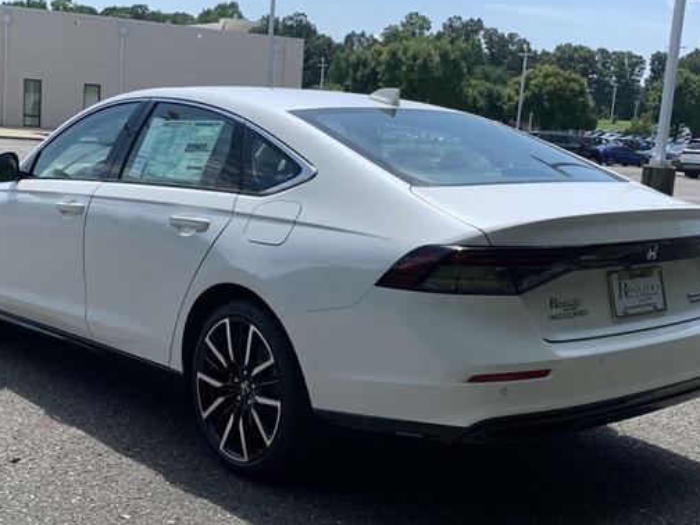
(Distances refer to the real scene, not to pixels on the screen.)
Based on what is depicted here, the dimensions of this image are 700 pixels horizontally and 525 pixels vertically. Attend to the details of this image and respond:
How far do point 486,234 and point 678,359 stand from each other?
1098 millimetres

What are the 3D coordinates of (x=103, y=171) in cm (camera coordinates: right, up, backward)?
(-129, 48, -512)

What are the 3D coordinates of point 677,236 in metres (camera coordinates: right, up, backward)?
(1.33, 0.10, -4.02)

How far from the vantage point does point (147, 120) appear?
5061mm

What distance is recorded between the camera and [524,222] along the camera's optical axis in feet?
11.6

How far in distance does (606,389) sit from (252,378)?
1.43 meters

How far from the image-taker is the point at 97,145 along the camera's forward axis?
532 centimetres

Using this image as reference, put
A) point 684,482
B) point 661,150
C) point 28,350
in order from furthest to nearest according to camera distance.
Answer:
1. point 661,150
2. point 28,350
3. point 684,482

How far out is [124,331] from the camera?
4738 mm

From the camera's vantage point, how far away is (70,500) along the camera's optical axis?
12.8 feet

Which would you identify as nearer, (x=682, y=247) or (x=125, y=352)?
(x=682, y=247)

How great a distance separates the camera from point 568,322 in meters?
3.65

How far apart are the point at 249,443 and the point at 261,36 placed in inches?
2231

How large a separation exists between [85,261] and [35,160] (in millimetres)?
1104

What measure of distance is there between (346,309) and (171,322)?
1135mm

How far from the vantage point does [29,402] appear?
512 cm

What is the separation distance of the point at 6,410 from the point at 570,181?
302cm

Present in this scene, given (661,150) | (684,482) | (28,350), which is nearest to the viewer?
(684,482)

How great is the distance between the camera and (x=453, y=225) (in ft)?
11.6

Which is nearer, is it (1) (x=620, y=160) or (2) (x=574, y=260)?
(2) (x=574, y=260)

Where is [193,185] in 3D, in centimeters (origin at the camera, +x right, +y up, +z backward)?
(-73, 36, -457)

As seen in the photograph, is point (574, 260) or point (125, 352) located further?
point (125, 352)

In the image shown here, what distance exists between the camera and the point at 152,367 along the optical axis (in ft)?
15.2
